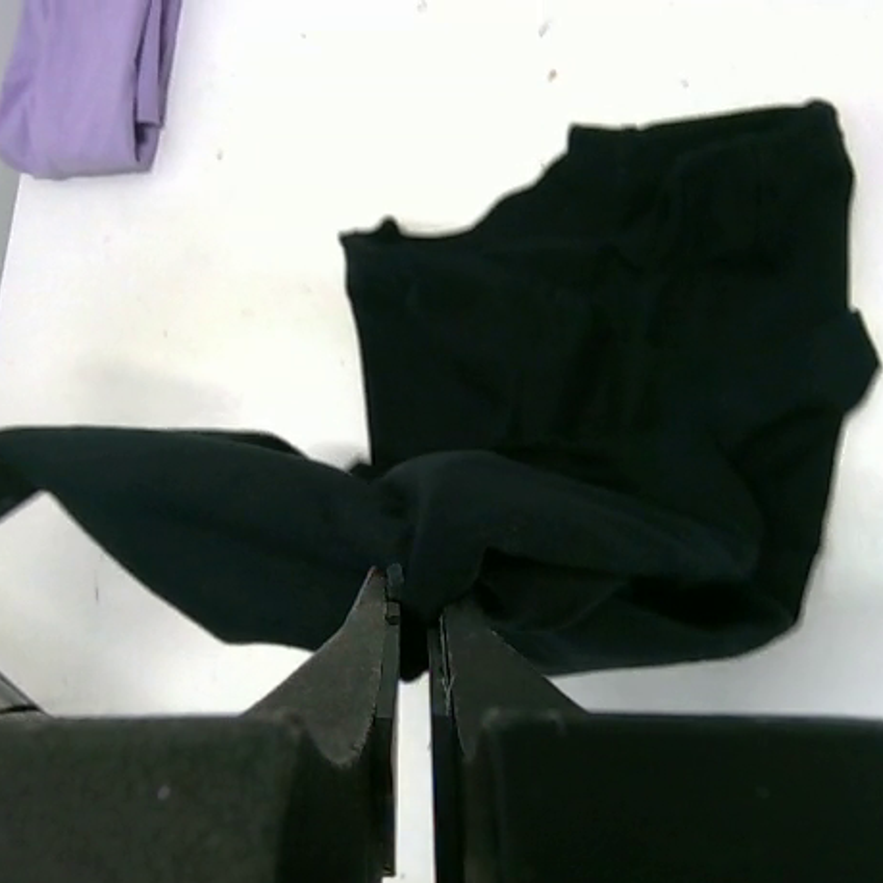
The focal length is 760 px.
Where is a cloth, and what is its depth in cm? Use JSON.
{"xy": [616, 374], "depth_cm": 33.2}
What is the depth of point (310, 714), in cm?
7.8
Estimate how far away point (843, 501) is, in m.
0.28
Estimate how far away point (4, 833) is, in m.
0.03
